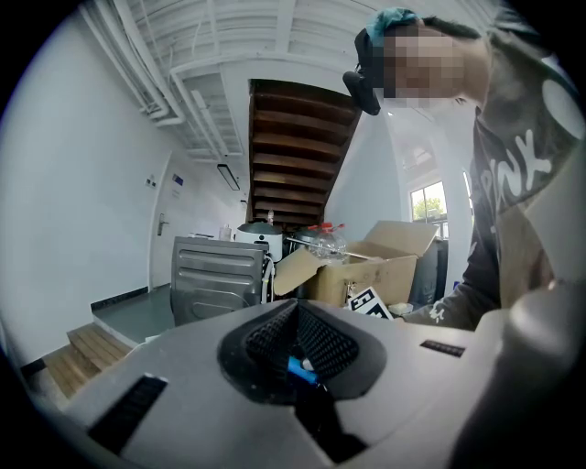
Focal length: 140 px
does the surface at x=294, y=201 sit closer to the lens than the surface at x=349, y=142 does
Answer in JSON.

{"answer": false}

For this image, determine the depth of the open cardboard box at x=366, y=270. Give it in feet. Answer in JSON.

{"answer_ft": 1.9}

How far back from the lens is the surface at x=206, y=256? Give it in feet. Answer in JSON.

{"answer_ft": 2.1}

How far off is the wooden staircase at x=293, y=146 from whoever took this picture? Give it in feet. Answer in JSON.

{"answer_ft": 5.1}

